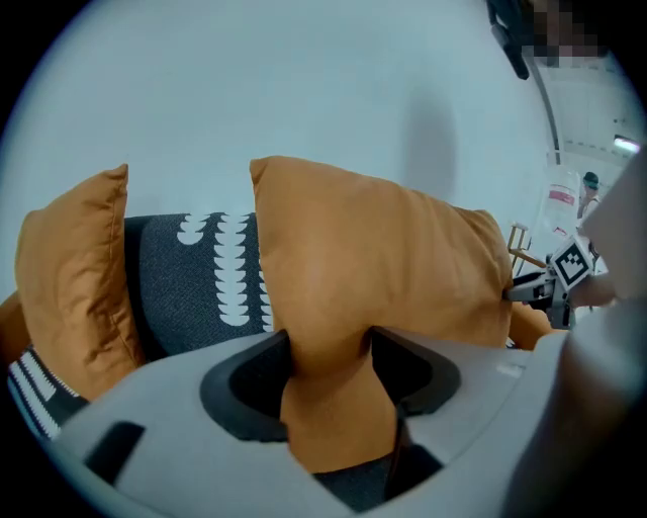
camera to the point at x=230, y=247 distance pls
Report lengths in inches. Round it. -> roughly 8 in
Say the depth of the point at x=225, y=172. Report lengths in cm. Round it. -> roughly 21 cm
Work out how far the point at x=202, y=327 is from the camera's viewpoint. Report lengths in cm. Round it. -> roughly 19 cm
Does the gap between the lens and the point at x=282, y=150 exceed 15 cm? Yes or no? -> yes
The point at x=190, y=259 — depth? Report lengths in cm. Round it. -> roughly 18 cm
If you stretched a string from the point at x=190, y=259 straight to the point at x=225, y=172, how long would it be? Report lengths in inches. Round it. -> roughly 6 in
